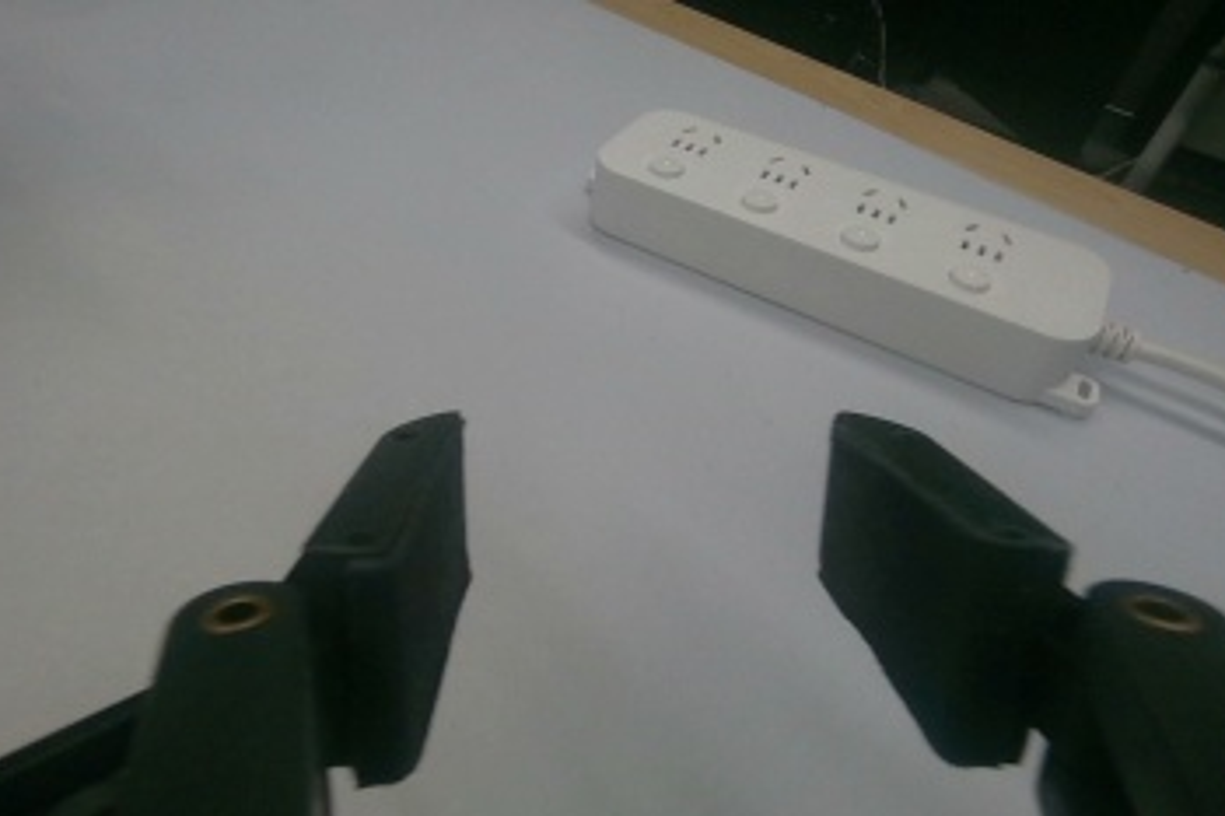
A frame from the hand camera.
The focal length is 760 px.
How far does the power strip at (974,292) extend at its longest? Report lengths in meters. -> It's about 0.192 m long.
